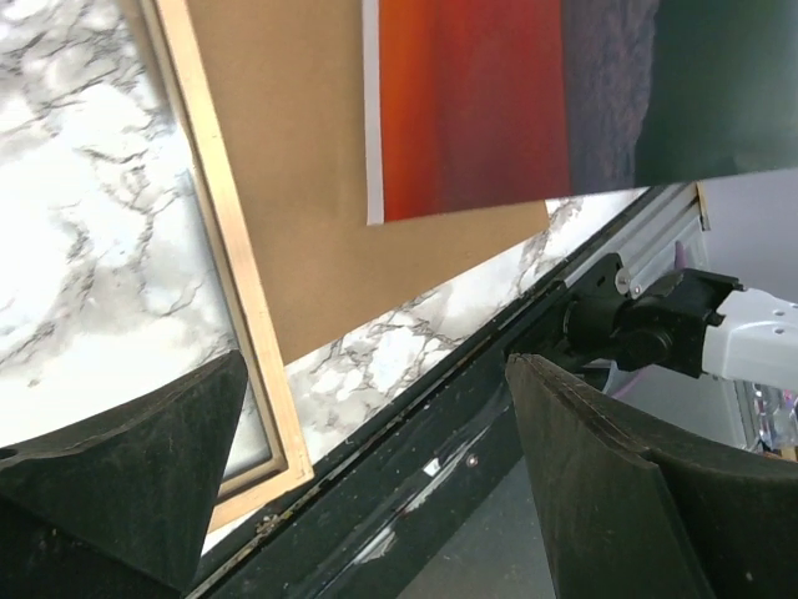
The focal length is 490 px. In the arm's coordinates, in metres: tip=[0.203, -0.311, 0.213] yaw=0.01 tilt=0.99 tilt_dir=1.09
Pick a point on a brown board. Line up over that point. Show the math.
Brown board: pixel (283, 61)
Going straight down, the gripper lands at: (211, 324)
Gap right in the picture ≈ 0.046 m
Gap up in the picture ≈ 0.171 m
Picture right, in the arm's axes = (cos(yaw), sin(yaw)) = (cos(0.01), sin(0.01)) = (1.000, 0.010)
Picture up, in the arm's axes = (-sin(yaw), cos(yaw)) = (-0.010, 1.000)
Move = gap right × picture right + gap up × picture up = 0.046 × (1.000, 0.010) + 0.171 × (-0.010, 1.000) = (0.044, 0.171) m
Target = tip + move = (0.203, -0.311) + (0.044, 0.171) = (0.247, -0.140) m
Distance to move = √(0.044² + 0.171²) = 0.177 m
Lined up before moving (within 0.02 m)? 0.177 ≥ 0.02, so no
